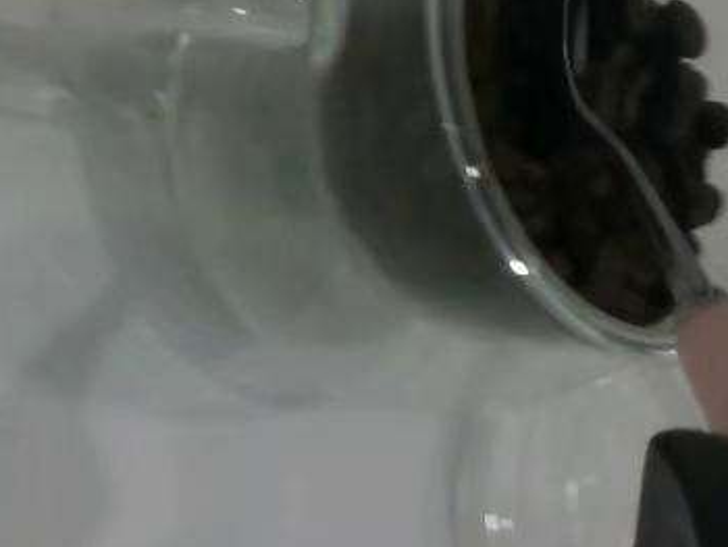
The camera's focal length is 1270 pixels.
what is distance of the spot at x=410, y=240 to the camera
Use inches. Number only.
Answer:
7.8
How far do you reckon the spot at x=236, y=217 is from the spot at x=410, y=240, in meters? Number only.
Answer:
0.050
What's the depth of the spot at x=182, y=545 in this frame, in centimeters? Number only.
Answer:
22.6
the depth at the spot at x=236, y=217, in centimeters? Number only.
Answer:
23.7
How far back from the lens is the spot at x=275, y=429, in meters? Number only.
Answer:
0.242
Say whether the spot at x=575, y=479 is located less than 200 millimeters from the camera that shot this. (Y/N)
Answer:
N
